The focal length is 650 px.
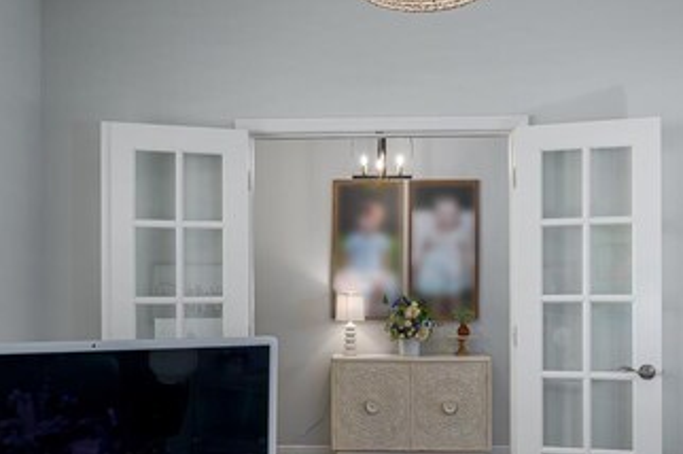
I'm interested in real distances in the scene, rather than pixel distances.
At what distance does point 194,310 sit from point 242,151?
0.79 metres

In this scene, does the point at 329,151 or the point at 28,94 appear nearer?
the point at 28,94

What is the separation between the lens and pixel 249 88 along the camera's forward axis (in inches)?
129

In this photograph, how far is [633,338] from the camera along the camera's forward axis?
2.86m

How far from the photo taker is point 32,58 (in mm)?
3280

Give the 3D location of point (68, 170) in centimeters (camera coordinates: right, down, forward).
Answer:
(-134, -26, 328)

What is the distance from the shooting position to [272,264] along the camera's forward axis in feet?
17.1

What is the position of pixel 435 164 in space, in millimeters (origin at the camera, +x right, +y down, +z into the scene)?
(756, -476, 5235)

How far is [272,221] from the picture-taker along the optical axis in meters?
5.26

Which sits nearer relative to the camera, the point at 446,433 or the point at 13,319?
the point at 13,319

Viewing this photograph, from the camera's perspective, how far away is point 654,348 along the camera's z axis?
281cm

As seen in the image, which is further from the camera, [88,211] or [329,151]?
[329,151]

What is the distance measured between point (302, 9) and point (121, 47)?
2.97 ft

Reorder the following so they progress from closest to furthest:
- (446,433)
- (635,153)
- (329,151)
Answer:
(635,153) < (446,433) < (329,151)

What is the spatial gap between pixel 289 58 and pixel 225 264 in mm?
1052

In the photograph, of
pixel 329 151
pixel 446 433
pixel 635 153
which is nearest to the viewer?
pixel 635 153

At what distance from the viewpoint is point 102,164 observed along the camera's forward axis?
3067 millimetres

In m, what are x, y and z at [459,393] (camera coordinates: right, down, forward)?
(0.85, 1.20, 4.50)

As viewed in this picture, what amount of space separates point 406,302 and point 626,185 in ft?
7.43

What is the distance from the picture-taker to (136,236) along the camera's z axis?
3.09 metres

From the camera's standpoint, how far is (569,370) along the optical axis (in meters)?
2.94

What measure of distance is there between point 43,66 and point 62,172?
534 millimetres

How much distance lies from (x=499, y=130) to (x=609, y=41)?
2.16ft
